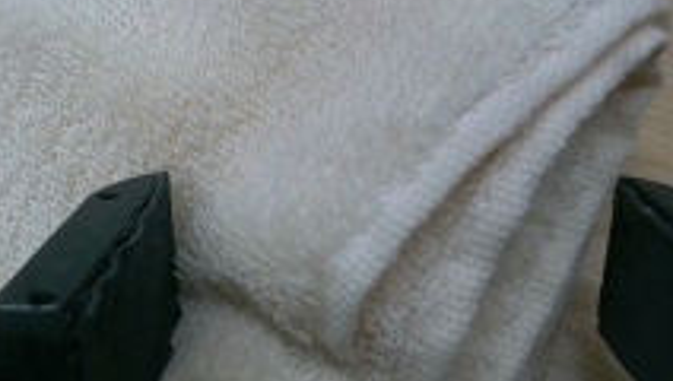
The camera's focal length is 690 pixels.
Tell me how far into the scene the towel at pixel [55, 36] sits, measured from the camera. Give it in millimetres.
Its depth is about 95 mm.
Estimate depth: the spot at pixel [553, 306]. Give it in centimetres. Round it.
Around 9 cm.
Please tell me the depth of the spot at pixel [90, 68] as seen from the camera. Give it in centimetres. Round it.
That's 9 cm.
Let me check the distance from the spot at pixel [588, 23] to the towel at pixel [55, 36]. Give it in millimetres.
Just about 70 mm.
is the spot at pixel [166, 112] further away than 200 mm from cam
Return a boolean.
false
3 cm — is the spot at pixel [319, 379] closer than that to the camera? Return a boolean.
false
